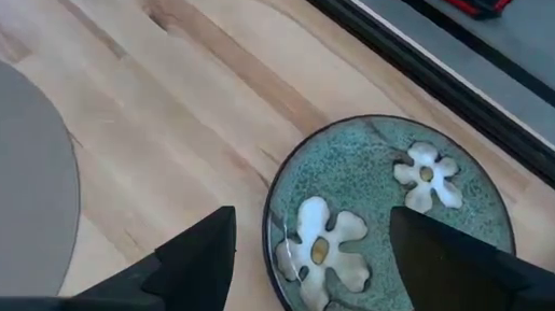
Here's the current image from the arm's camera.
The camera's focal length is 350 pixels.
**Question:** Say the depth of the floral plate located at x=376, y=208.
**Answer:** 306 mm.

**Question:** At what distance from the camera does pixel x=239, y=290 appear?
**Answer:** 283 mm.

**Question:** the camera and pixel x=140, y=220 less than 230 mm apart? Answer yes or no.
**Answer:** No.

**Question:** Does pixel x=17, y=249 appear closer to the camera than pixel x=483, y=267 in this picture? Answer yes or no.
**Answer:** No.

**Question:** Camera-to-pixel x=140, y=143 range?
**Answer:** 325 mm.

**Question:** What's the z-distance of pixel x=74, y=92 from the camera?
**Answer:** 341 mm.

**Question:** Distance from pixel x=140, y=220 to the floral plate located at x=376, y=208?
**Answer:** 205 mm.

